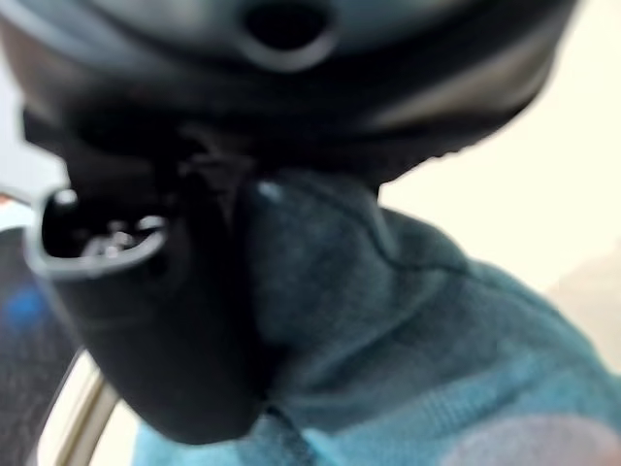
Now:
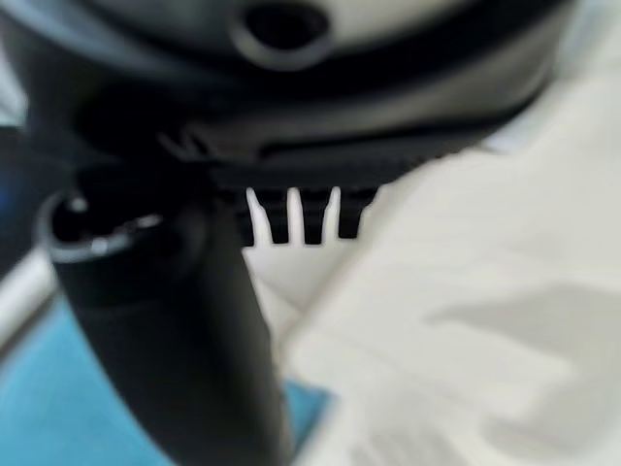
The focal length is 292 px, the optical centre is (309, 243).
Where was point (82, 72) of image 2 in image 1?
on the gripper
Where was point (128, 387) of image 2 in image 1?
on the gripper
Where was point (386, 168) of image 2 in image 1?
on the gripper
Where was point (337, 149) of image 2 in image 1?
on the gripper
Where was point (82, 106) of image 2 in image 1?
on the gripper
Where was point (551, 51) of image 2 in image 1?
on the gripper
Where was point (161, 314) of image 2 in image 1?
on the gripper
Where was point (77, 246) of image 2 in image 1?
on the gripper
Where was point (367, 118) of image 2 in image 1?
on the gripper
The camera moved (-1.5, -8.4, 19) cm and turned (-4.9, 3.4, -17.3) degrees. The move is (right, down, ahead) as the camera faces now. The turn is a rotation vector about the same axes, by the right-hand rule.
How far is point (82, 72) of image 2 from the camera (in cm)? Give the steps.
Same point in image 1: it moves with the camera, so can't triangulate
Depth by eye ~ 4.7 cm
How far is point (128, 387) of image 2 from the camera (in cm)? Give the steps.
Same point in image 1: it moves with the camera, so can't triangulate
Depth by eye ~ 7.8 cm
